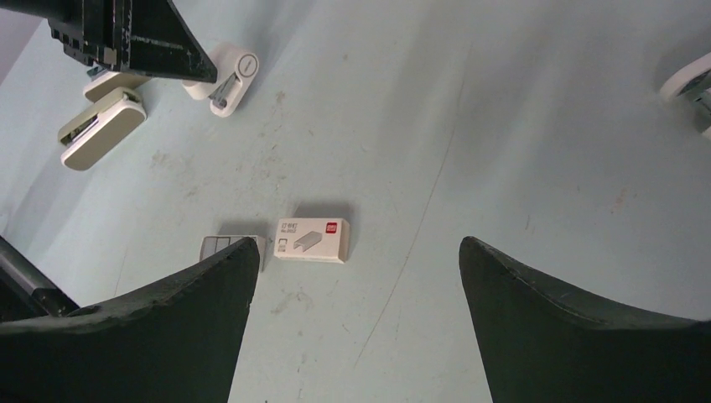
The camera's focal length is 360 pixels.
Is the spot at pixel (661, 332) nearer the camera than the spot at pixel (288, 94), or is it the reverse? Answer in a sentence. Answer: The spot at pixel (661, 332) is in front.
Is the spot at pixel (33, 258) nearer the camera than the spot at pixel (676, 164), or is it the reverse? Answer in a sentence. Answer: The spot at pixel (676, 164) is in front.
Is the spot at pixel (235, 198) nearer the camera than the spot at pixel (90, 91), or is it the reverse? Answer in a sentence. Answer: The spot at pixel (235, 198) is in front.
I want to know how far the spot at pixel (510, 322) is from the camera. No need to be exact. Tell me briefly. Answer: About 10 centimeters from the camera.
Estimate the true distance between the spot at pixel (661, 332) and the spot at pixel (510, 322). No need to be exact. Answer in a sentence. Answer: That's roughly 5 centimeters.
